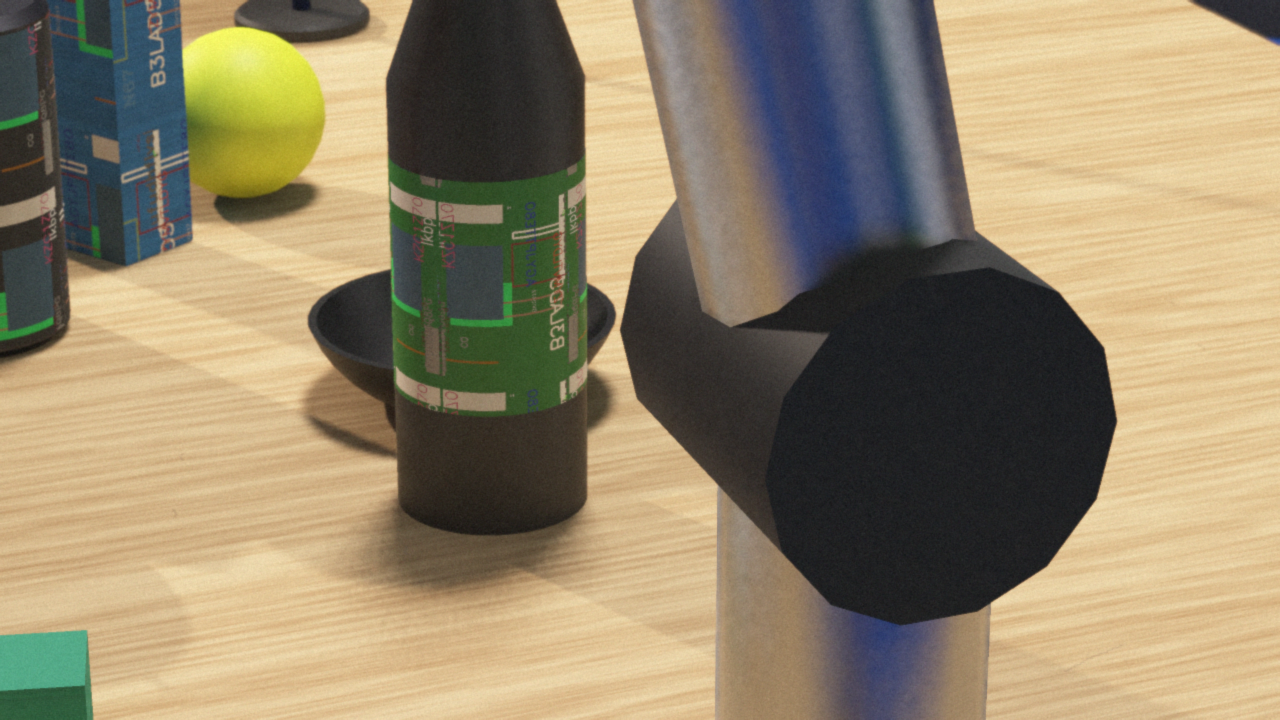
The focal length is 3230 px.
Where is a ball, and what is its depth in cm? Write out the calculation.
Pixel: (249, 112)
Edges: (251, 29), (260, 194)
Apparent span = √((260 - 251)² + (194 - 29)²) = 165 px
Real span ≈ 6.4 cm
Distance from the camera = focal length · real span / apparent span = 3230 · 6.4 / 165 = 125.3 cm
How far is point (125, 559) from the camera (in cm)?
97.8
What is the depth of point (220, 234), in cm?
124.3
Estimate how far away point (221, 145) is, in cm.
124.5
